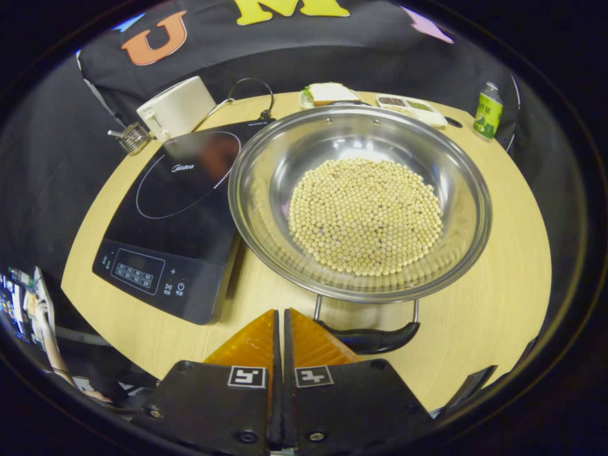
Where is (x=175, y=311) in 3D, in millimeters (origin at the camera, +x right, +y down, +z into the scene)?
(-126, 96, 159)

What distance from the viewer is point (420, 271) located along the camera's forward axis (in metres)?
0.167

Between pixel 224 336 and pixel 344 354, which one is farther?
pixel 224 336

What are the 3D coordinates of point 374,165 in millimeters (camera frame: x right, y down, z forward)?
(97, -95, 253)

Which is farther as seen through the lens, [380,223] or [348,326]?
[380,223]

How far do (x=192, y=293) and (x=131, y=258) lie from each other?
12.3 cm

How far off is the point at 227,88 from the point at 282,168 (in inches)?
21.62

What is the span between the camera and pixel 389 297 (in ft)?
0.412

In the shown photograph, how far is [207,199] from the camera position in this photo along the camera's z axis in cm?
23.1

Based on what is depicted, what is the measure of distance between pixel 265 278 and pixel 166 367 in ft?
0.687

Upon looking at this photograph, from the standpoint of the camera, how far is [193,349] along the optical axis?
0.595 ft

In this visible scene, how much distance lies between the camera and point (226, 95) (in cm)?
51.3

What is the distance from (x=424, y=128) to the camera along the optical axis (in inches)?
8.17

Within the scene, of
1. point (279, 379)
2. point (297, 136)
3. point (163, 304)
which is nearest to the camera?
point (279, 379)

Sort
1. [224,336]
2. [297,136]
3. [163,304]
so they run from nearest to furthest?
[163,304]
[224,336]
[297,136]

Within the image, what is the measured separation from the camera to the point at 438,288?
0.120 m

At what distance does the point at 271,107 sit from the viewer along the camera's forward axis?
1.477ft

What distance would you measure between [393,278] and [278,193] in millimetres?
167

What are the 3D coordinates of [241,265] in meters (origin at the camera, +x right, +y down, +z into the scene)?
(-0.076, 0.052, 0.240)

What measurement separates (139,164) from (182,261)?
480 mm

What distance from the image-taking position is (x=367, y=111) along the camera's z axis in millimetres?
232

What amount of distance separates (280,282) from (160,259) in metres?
0.145

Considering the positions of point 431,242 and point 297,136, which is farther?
point 297,136
